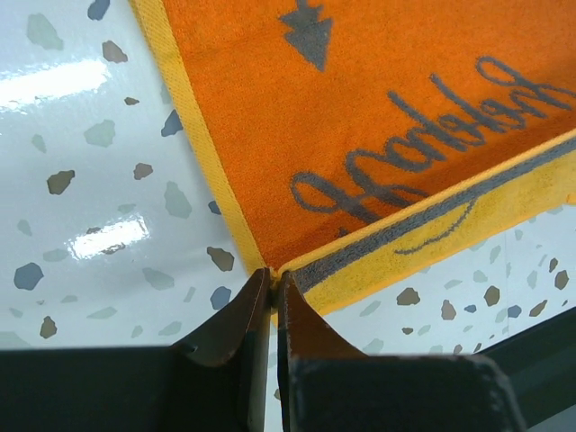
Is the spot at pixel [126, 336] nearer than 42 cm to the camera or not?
yes
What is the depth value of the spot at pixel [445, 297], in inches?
approx. 10.3 in
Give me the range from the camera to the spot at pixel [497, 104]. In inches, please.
approx. 8.0 in
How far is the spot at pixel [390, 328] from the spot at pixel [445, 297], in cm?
approx. 4.9 cm
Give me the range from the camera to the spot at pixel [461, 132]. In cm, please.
approx. 20.0 cm
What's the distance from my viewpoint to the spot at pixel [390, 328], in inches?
approx. 10.1 in
